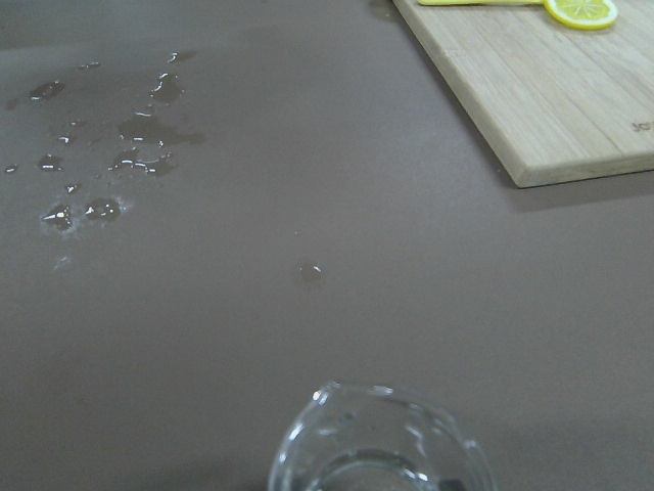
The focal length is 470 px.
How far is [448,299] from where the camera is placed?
24.1 centimetres

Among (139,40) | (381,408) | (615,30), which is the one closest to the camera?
(381,408)

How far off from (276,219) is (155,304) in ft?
0.27

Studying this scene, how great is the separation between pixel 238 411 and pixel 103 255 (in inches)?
4.89

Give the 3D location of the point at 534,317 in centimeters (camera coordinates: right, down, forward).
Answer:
(10.2, 3.6, 23.3)

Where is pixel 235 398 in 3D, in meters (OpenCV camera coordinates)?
(-0.041, 0.068, 0.208)

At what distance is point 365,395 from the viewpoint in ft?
0.66

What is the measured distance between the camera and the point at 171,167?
0.31 metres

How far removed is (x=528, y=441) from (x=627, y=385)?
0.06m

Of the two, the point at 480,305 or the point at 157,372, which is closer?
the point at 157,372

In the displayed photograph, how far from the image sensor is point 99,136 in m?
0.34

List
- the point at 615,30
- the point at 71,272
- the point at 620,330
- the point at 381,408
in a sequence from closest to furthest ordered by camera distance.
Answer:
the point at 381,408
the point at 620,330
the point at 71,272
the point at 615,30

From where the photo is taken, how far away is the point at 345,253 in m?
0.26

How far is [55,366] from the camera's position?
0.719 ft

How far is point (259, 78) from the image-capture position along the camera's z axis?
38.9cm

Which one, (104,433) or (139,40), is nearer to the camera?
(104,433)

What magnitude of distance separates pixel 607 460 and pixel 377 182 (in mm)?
187

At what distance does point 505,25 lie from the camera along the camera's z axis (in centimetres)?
40.6

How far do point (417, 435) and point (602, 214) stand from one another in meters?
0.19

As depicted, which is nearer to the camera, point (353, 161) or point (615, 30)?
point (353, 161)

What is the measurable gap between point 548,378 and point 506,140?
155mm

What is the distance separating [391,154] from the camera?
12.55 inches

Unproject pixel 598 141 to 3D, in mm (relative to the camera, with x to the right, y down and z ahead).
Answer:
(170, -64, 296)
